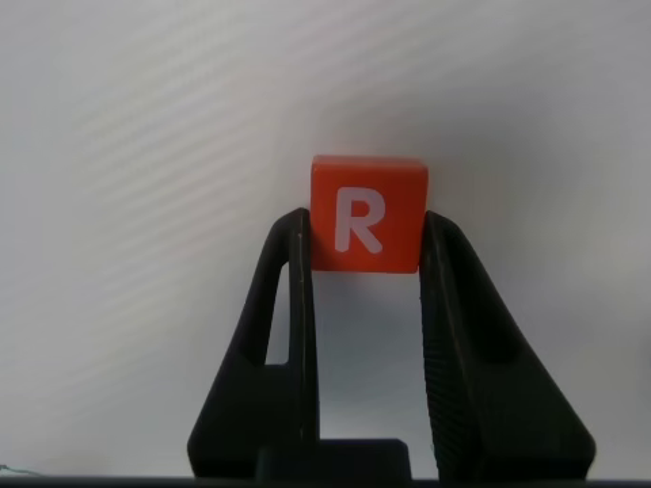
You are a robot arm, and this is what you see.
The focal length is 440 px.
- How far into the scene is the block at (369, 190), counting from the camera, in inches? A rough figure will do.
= 4
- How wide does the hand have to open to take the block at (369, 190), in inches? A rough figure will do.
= 1
